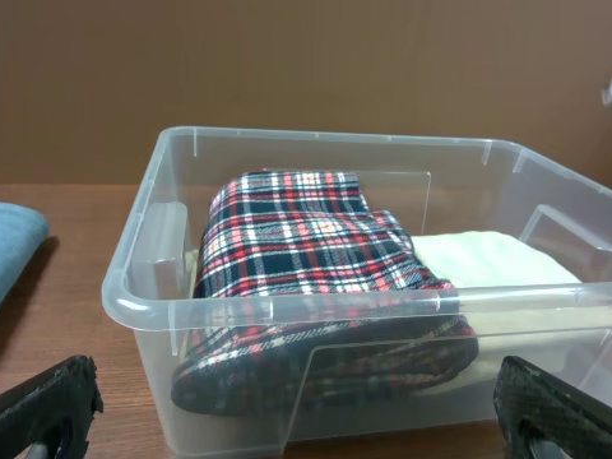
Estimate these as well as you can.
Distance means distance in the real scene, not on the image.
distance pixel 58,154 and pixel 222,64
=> It comes to 25.4 cm.
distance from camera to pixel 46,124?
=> Approximately 52.8 cm.
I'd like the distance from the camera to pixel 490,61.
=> Close to 59.9 cm.
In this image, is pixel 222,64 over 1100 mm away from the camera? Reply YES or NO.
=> NO.
